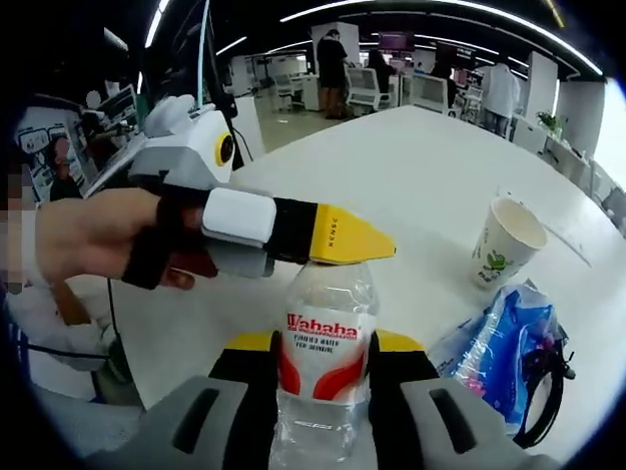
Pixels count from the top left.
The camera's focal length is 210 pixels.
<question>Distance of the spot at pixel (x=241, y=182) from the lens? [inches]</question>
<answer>I'd estimate 14 in.</answer>
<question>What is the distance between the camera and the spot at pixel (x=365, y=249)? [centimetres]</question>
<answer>Somewhere near 10 cm.</answer>
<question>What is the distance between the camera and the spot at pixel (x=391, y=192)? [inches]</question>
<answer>I'd say 12 in.</answer>
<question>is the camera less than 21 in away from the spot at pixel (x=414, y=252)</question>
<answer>yes</answer>
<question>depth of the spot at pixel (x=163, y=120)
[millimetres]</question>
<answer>About 87 mm.</answer>
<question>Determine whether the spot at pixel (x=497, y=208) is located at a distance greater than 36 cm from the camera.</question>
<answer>no</answer>
